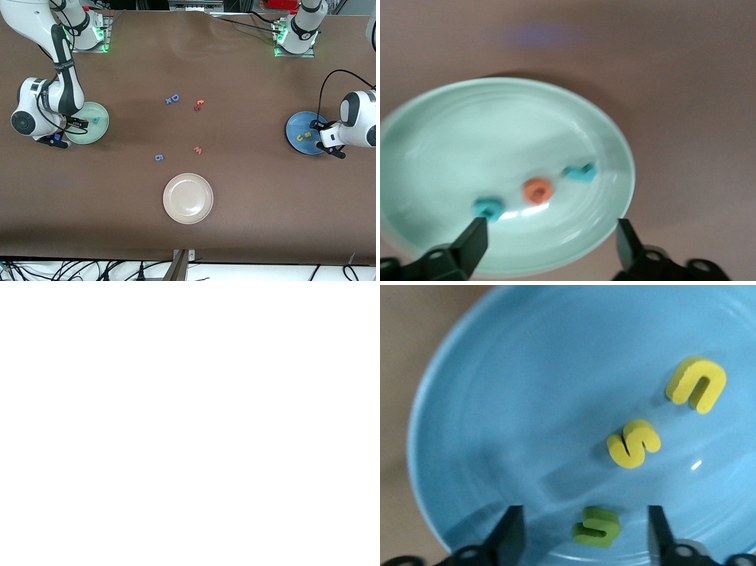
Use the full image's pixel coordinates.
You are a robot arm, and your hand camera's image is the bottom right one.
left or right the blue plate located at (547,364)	left
